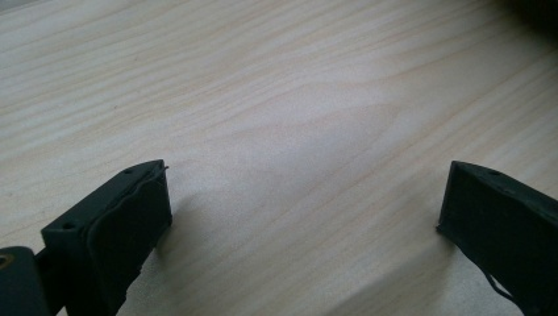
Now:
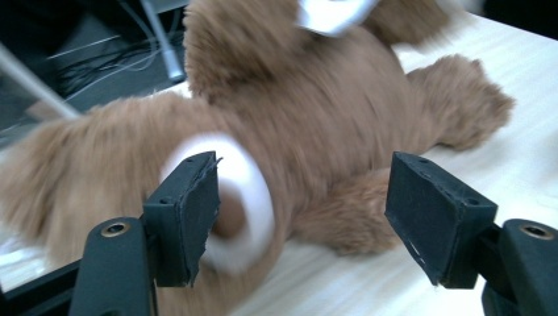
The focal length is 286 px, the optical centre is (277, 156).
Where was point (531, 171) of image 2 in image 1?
out of view
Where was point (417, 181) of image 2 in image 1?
on the gripper
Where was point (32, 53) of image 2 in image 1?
out of view
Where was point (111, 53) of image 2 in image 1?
out of view
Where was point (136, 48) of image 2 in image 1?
out of view
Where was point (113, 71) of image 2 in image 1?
out of view
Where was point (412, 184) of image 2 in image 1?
on the gripper
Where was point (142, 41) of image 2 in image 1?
out of view
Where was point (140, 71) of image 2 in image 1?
out of view
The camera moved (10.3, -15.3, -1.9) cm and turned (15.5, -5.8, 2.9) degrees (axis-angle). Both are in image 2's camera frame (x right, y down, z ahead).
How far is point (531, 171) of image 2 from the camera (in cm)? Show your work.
Match in image 1: out of view, so can't triangulate
Estimated depth ≈ 22.4 cm
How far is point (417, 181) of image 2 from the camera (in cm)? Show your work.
Match in image 1: it moves with the camera, so can't triangulate
Estimated depth ≈ 8.8 cm
